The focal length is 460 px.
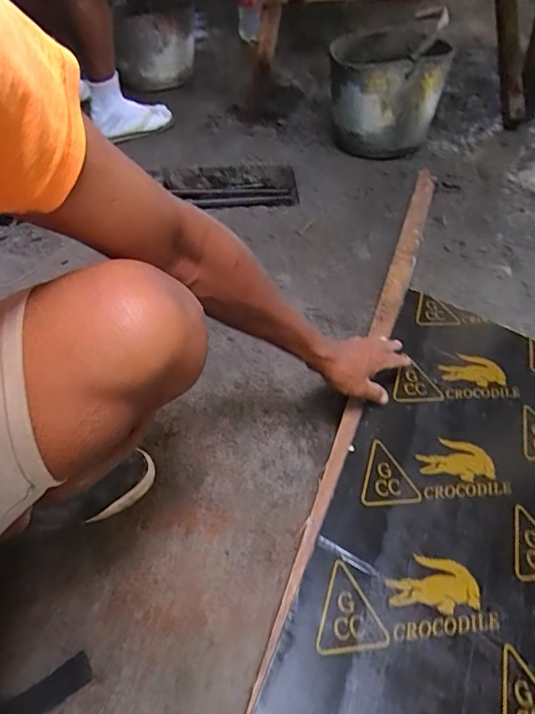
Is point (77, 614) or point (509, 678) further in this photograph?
point (77, 614)

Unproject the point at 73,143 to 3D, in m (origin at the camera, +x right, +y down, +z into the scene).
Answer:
(-0.121, -0.133, 0.286)

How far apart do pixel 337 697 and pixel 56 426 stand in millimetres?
375

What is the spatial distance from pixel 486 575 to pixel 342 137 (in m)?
1.072

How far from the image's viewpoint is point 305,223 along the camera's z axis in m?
1.044

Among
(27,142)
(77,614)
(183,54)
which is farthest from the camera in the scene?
(183,54)

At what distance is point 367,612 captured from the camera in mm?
500

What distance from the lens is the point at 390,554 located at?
543mm

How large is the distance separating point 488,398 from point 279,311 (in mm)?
395

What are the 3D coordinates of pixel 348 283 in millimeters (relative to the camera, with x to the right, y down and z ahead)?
(162, -146, 916)

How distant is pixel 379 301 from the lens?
0.827m

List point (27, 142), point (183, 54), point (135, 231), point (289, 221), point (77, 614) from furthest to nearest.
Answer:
1. point (183, 54)
2. point (289, 221)
3. point (77, 614)
4. point (135, 231)
5. point (27, 142)

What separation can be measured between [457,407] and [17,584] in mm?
622

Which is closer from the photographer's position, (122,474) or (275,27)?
(122,474)

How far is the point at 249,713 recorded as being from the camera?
1.432 ft

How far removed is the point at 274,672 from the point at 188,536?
0.194 m

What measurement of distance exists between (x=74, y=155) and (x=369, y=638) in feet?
1.703

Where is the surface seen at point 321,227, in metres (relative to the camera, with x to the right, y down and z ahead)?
(0.122, -0.293, 1.041)

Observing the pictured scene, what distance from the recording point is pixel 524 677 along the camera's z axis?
484mm

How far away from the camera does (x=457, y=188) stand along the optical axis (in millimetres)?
1122

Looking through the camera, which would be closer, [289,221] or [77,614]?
[77,614]

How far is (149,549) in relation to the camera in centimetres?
58.1

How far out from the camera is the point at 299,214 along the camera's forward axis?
1.076 meters
